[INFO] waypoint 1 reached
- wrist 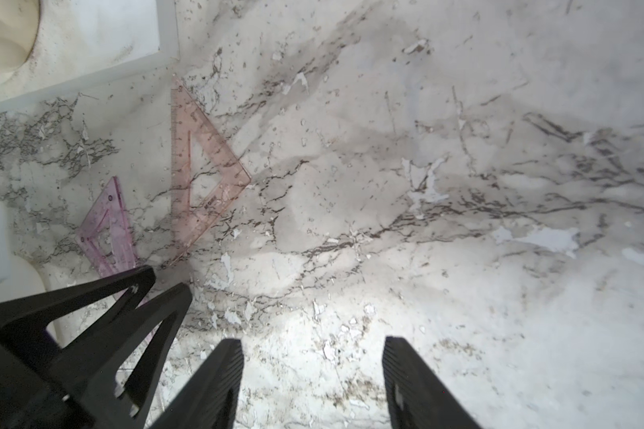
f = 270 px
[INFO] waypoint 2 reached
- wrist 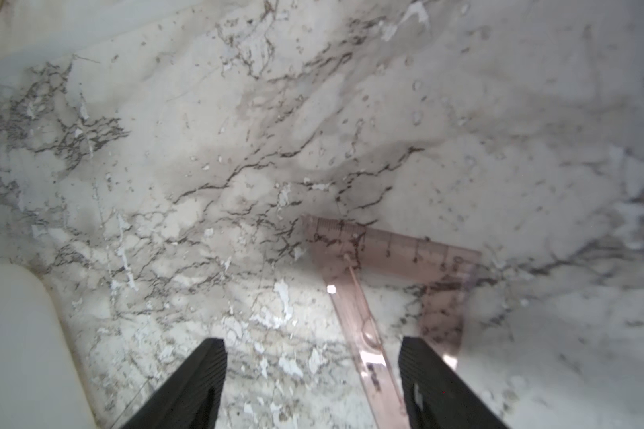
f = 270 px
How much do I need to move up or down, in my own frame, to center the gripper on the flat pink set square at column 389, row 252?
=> up 2.5 cm
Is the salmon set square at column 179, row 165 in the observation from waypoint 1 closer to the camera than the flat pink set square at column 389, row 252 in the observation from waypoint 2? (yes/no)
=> no
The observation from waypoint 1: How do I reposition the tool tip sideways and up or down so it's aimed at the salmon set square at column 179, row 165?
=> left 8.7 cm / up 2.9 cm
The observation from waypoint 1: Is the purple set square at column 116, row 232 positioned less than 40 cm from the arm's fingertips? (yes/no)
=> yes
